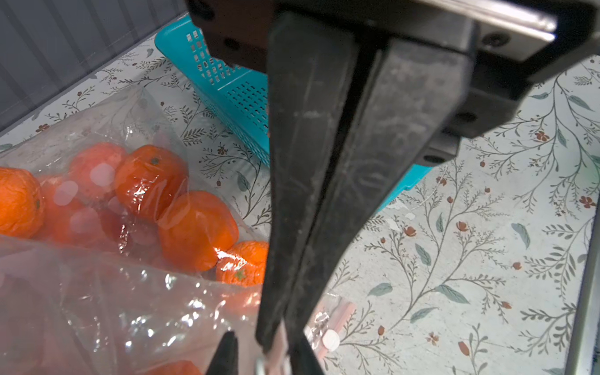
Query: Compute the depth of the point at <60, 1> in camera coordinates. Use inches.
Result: 16.7 inches
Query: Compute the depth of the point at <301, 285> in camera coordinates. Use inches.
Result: 3.0 inches
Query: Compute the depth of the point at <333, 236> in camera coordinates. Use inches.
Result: 2.9 inches
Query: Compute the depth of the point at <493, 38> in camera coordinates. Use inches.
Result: 3.2 inches
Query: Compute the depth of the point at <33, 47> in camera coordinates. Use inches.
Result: 16.5 inches
